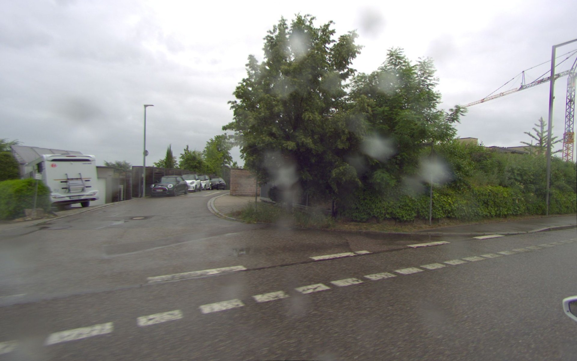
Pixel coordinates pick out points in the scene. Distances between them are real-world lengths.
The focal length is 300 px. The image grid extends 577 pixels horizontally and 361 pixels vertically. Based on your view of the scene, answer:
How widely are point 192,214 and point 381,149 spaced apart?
729cm

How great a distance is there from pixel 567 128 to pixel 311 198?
231 feet

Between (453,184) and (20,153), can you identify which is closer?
(453,184)

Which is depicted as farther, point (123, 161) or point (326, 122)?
point (123, 161)

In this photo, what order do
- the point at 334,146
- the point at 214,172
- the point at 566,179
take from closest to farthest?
the point at 334,146 → the point at 566,179 → the point at 214,172

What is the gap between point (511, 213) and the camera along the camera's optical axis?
518 inches

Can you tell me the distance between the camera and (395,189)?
10617mm

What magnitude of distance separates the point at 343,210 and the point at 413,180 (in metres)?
2.80

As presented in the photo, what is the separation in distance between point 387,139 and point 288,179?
13.5 feet

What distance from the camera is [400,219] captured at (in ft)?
34.7

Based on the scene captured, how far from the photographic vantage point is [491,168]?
47.4 ft

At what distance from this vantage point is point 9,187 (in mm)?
11567

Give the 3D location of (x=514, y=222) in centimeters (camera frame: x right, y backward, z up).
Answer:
(860, -1136, -147)

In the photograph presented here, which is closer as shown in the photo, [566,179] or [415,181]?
[415,181]

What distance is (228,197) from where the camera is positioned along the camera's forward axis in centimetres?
1800

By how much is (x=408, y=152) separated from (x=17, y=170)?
67.7 ft

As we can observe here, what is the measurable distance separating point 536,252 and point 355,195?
5236 millimetres

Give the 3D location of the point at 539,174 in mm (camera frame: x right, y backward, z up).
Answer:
(12859, -15296, 390)

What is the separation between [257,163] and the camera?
32.6 feet

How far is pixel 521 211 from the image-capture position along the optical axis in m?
13.8

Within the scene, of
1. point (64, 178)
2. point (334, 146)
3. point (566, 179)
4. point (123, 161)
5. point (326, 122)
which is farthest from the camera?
point (123, 161)

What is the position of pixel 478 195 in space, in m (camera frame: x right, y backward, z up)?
(7.76, -12.21, -0.50)

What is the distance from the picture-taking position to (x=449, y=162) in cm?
1146
